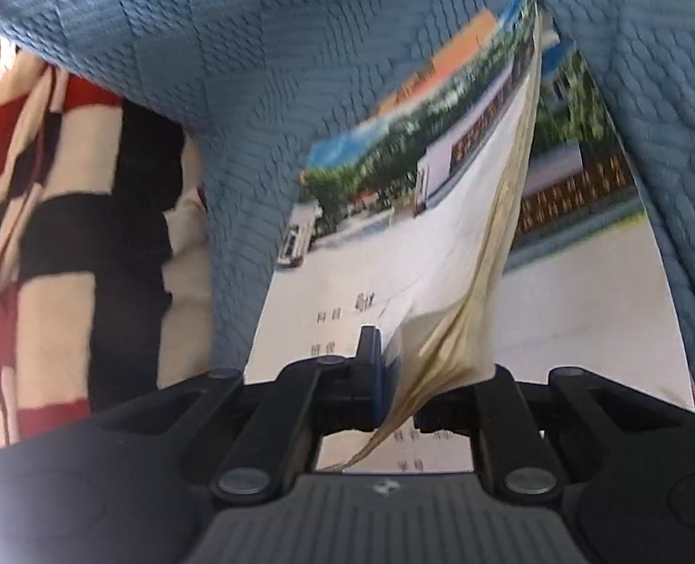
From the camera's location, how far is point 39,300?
1.214ft

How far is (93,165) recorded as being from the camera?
0.427 m

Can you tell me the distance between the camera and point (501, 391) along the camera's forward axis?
0.084 m

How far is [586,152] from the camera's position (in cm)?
17.8

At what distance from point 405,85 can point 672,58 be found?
173 millimetres

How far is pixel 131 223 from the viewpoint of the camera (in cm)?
42.6

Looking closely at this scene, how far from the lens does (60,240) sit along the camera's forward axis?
391 millimetres

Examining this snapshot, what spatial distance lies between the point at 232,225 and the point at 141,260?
9.2 cm

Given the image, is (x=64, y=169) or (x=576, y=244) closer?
(x=576, y=244)

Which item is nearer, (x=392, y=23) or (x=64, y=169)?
(x=392, y=23)

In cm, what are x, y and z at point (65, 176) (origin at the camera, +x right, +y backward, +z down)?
(-28.3, -41.7, -9.5)

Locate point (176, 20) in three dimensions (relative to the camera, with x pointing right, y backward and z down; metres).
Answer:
(-0.156, -0.365, -0.225)

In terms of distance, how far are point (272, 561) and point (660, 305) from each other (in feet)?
0.524

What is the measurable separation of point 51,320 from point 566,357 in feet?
1.269

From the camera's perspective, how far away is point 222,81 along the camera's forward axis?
0.437m

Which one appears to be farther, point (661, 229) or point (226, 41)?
point (226, 41)

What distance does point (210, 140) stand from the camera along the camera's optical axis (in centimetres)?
48.6
